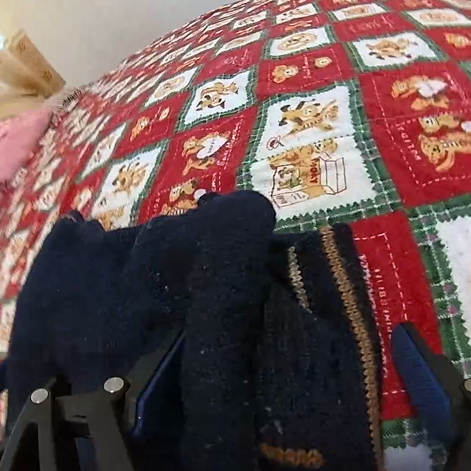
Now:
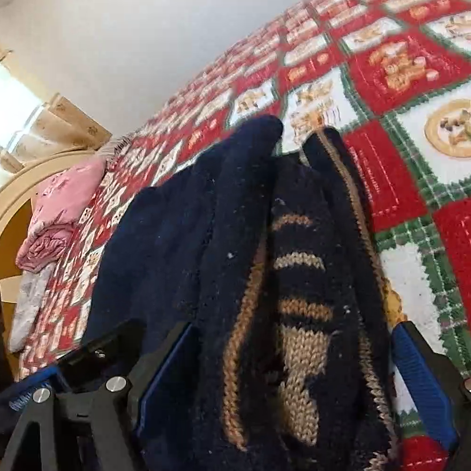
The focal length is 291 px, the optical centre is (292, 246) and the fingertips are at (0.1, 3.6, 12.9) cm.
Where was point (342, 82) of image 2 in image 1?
[351, 114]
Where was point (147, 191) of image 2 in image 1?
[69, 222]
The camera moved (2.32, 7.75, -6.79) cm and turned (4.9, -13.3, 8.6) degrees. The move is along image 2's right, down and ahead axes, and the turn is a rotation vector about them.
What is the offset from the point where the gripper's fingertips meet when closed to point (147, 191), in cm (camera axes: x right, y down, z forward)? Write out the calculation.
Match in image 1: (69, 222)
Lens distortion: too large to triangulate
Estimated depth ~ 24.4 cm
Right of the camera ~ -13.6 cm
Down from the camera ~ -5.2 cm
From the fingertips = (right, down, depth) - fingertips = (-13.6, -5.2, 24.4) - (0.1, 3.6, 12.9) = (-13.7, -8.8, 11.5) cm
Between the fingers? no
